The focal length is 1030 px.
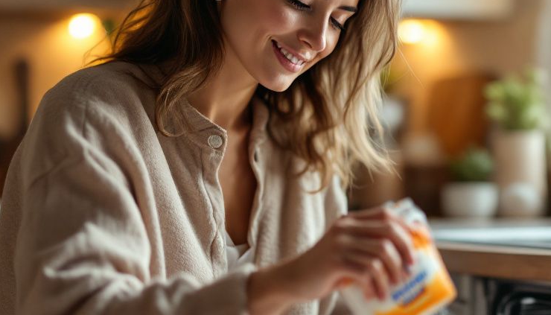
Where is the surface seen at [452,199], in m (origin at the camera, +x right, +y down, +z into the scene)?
(0.49, 0.12, 2.85)

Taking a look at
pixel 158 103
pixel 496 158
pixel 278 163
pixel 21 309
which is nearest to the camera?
pixel 21 309

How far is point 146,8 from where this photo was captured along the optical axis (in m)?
1.49

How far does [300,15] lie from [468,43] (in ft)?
6.58

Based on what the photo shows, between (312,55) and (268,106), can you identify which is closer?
(312,55)

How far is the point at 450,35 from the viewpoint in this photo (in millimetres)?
3233

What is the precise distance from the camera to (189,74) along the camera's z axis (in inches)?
52.3

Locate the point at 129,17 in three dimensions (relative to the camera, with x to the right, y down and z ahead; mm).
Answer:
(-208, -199, 1465)

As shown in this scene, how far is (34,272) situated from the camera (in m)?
0.97

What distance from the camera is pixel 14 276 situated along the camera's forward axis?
1.23 m

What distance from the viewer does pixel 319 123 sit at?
5.08 ft

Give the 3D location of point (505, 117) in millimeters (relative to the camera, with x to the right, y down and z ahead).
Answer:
(638, -112, 2847)

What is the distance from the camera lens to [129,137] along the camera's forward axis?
1.17 m

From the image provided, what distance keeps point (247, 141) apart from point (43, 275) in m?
0.62

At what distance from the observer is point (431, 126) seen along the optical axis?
3.23 meters

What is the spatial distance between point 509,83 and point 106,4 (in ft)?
3.99

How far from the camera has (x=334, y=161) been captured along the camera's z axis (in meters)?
1.55

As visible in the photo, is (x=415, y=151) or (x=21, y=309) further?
(x=415, y=151)

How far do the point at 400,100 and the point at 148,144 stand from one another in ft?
6.85

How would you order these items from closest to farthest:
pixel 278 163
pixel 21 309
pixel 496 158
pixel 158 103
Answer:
pixel 21 309
pixel 158 103
pixel 278 163
pixel 496 158

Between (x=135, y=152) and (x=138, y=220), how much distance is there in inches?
4.7

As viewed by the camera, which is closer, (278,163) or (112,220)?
(112,220)

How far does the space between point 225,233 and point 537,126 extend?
5.54 ft
